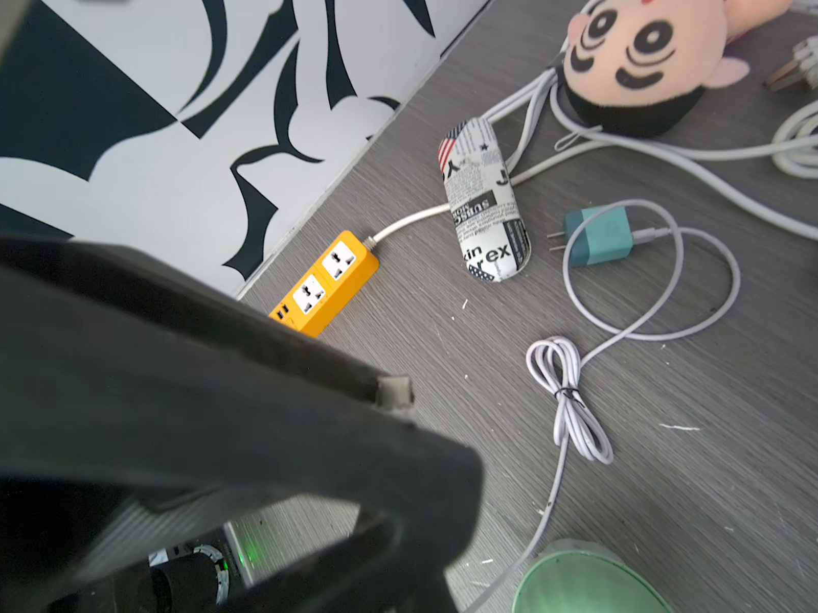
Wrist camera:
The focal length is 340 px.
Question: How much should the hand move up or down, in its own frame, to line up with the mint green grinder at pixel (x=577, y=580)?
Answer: down 11.1cm

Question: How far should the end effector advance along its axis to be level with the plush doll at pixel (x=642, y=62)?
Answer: roughly 24.4cm

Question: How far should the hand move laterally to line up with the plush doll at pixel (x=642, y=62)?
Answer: right 18.0cm

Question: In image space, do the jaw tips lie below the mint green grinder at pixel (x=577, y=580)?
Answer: no

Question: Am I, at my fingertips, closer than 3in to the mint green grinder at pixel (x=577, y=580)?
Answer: no

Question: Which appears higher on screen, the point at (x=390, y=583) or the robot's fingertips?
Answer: the robot's fingertips

